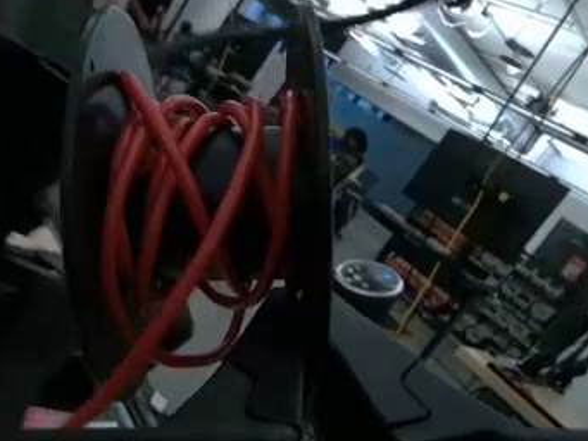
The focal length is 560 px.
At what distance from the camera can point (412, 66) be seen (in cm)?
503.7

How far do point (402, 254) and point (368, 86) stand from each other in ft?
8.715

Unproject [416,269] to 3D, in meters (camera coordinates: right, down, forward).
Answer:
(0.585, 0.238, 2.774)

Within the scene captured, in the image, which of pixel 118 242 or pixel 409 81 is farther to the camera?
pixel 409 81

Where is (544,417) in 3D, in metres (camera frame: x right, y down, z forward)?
(0.892, 0.709, 2.081)

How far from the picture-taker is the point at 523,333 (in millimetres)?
4737

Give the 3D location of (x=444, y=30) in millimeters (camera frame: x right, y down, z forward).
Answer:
(1272, -1633, 4884)

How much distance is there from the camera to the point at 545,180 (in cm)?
244.4

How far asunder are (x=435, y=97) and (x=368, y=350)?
5.142 m

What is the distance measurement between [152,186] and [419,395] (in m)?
0.064

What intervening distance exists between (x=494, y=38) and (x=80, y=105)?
16.814ft

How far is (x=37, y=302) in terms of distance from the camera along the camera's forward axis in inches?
6.22

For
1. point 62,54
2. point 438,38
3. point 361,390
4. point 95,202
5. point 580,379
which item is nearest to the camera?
point 361,390

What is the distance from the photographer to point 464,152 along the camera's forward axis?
106.32 inches

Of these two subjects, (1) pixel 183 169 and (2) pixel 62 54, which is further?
(2) pixel 62 54

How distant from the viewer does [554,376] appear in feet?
8.737

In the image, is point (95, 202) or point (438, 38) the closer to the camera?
point (95, 202)

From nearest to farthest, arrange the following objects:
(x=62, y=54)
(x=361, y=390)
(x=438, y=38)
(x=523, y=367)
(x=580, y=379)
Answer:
(x=361, y=390)
(x=62, y=54)
(x=523, y=367)
(x=580, y=379)
(x=438, y=38)

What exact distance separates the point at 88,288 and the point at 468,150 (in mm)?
2735

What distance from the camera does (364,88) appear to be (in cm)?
512.1

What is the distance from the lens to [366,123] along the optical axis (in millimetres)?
5094

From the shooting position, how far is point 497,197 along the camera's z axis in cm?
250.4

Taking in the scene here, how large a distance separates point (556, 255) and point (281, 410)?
16.859 feet
